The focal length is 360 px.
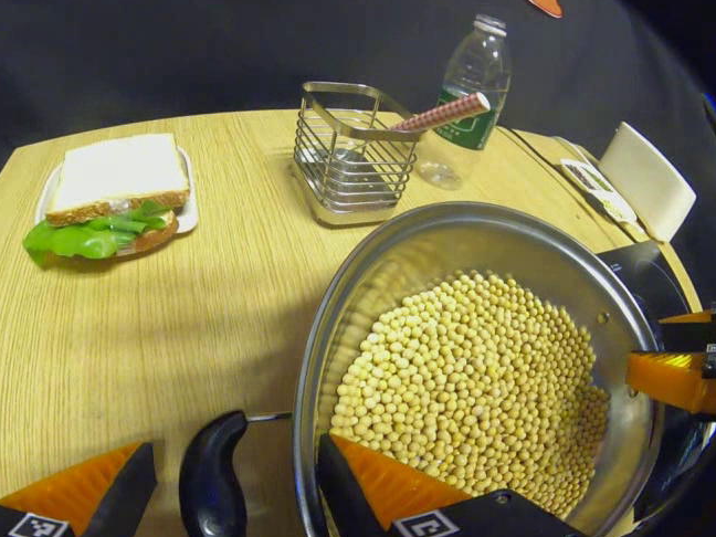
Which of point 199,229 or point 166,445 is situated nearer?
point 166,445

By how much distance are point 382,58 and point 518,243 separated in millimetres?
413

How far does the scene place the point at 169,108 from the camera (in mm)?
417

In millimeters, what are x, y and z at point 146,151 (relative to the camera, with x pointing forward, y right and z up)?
(239, -165, 115)

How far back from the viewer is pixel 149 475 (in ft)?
0.35

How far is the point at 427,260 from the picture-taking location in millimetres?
227

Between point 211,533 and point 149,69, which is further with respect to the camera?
point 149,69

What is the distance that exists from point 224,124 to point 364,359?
1.152ft

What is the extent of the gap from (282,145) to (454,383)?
0.31m

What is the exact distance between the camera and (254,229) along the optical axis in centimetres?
26.7

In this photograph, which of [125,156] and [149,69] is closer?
[125,156]

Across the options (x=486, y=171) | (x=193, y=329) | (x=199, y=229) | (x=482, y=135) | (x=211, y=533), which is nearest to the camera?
(x=211, y=533)

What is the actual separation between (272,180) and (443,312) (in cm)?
20.0

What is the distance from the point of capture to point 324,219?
10.98 inches

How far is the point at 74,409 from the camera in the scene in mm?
139

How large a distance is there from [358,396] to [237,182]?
23.3 cm

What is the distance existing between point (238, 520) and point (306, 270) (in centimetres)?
19.1

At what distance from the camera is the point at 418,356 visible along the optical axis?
0.701 feet

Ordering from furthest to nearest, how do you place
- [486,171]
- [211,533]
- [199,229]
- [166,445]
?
[486,171] → [199,229] → [166,445] → [211,533]

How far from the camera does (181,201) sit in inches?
8.76

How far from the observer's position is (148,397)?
0.16 meters

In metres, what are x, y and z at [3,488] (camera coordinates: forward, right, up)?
(0.084, -0.183, -0.151)

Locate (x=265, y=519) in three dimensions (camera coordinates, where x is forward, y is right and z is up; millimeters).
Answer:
(138, -32, -148)
